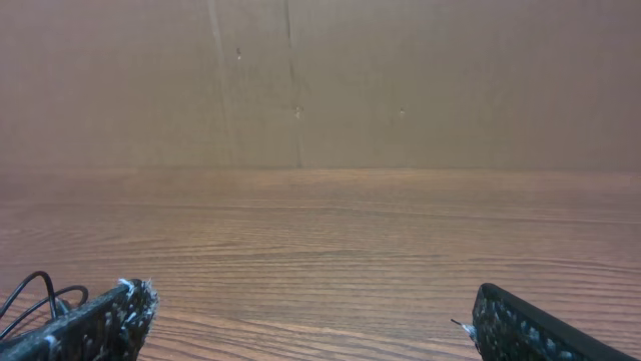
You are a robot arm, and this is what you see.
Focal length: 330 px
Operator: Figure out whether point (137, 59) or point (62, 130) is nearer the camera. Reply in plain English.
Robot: Point (137, 59) is closest.
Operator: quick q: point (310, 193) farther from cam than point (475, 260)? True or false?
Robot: True
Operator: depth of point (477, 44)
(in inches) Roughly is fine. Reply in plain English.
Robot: The depth is 20 in.
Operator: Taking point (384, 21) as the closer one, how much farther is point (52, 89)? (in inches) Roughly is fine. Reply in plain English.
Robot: About 7 in.
